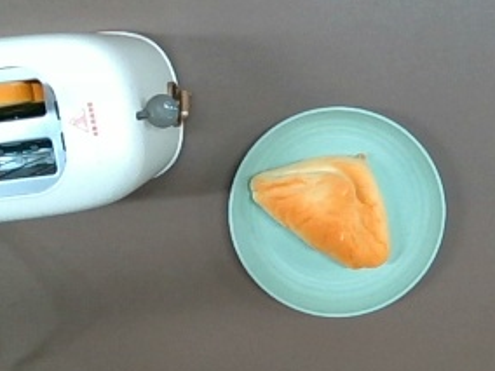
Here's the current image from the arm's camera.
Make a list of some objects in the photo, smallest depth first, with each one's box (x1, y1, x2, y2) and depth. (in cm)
1. bread slice: [249, 155, 390, 268]; 59.1 cm
2. light green plate: [228, 106, 446, 317]; 64.1 cm

